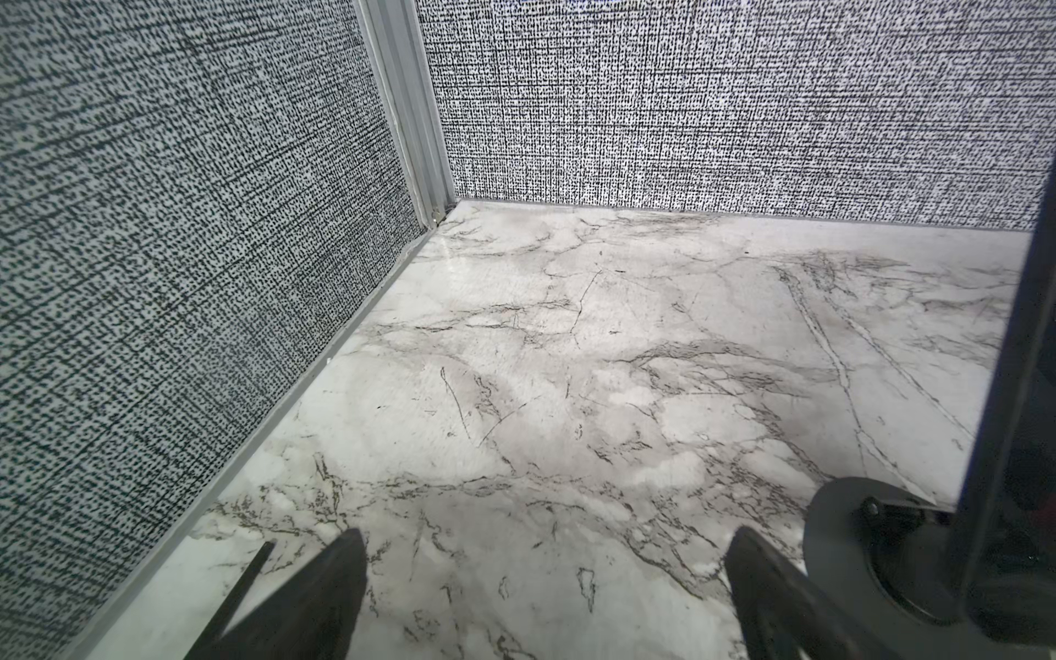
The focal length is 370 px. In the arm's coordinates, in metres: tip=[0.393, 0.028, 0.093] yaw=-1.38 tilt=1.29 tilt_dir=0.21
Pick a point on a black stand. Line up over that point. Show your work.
Black stand: at (870, 565)
Where the gripper would land: (551, 636)
Offset right in the picture ≈ 0.140 m
Offset up in the picture ≈ 0.020 m
Picture right, in the arm's axes = (cos(yaw), sin(yaw)) = (cos(-1.38), sin(-1.38)) = (0.190, -0.982)
Picture up, in the arm's axes = (-sin(yaw), cos(yaw)) = (0.982, 0.190)
Move = offset right × picture right + offset up × picture up = 0.140 × (0.190, -0.982) + 0.020 × (0.982, 0.190) = (0.046, -0.134) m
Target = tip + move = (0.393, 0.028) + (0.046, -0.134) = (0.439, -0.106) m
Distance to move = √(0.046² + (-0.134)²) = 0.142 m
Lined up already (within 0.02 m)? 0.142 ≥ 0.02, so no
